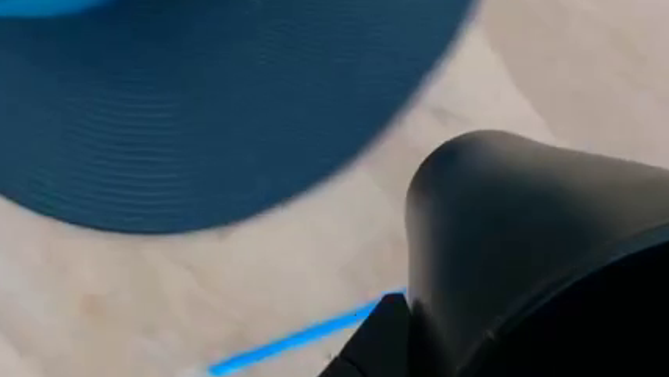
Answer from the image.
Question: From this vantage point, how far off is the thin blue stick near column 296, row 341? Tell me briefly.
Answer: About 28.9 cm.

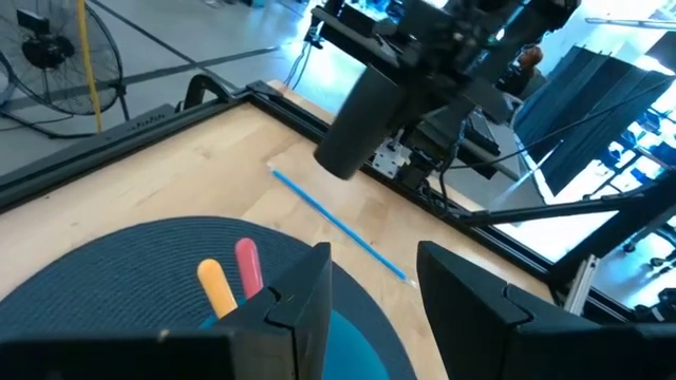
Question: From this vantage point, how far off is the thin blue stick near column 338, row 224? Tell me briefly.
Answer: About 52.3 cm.

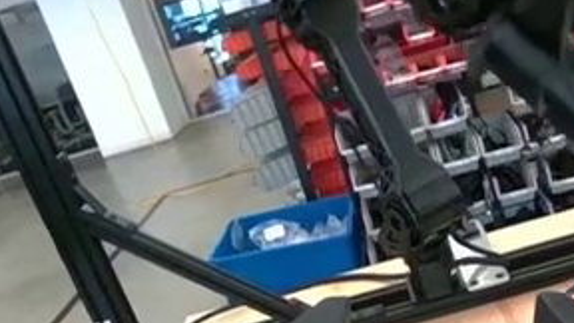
Question: From this vantage point, how far off is the spot at pixel column 407, row 142? Tell me briefly.
Answer: About 69.3 cm.

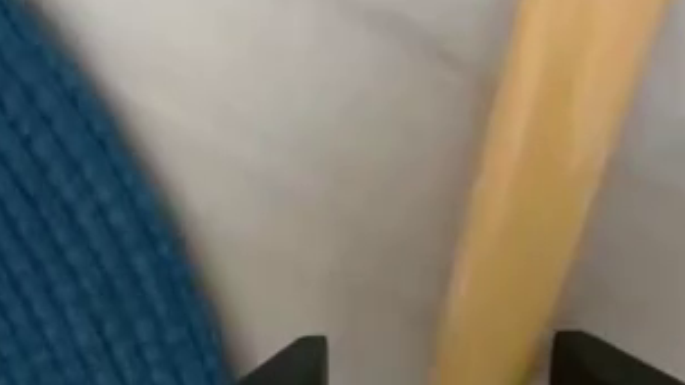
Question: From this vantage point, how far off is the orange-handled metal spoon near column 545, row 166? Tell me briefly.
Answer: About 9.1 cm.

